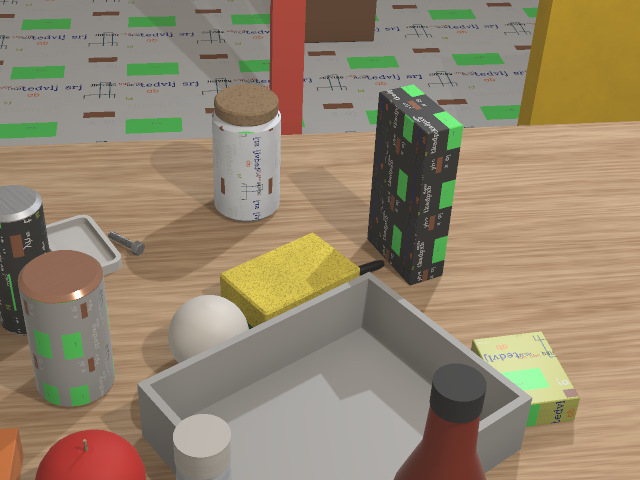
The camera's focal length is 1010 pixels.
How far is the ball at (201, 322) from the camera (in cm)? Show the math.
Real size ~ 6.4 cm
Edge pixels: (168, 339), (236, 306)
Size in the image = sqrt((236 - 168)**2 + (339 - 306)**2) = 76 px
Distance from the camera = focal length * real size / size in the image = 1010 * 6.4 / 76 = 85.1 cm
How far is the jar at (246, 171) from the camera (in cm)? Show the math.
Real size ~ 14.3 cm
Edge pixels: (246, 84), (246, 221)
Size in the image = 221 - 84 = 137 px
Distance from the camera = focal length * real size / size in the image = 1010 * 14.3 / 137 = 105.4 cm
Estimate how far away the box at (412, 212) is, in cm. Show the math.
Real size ~ 18.5 cm
Edge pixels: (407, 281), (422, 92)
Size in the image = sqrt((422 - 407)**2 + (281 - 92)**2) = 190 px
Distance from the camera = focal length * real size / size in the image = 1010 * 18.5 / 190 = 98.3 cm
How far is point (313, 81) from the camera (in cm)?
303.2
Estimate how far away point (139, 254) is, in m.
1.016
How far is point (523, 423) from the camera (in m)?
0.806
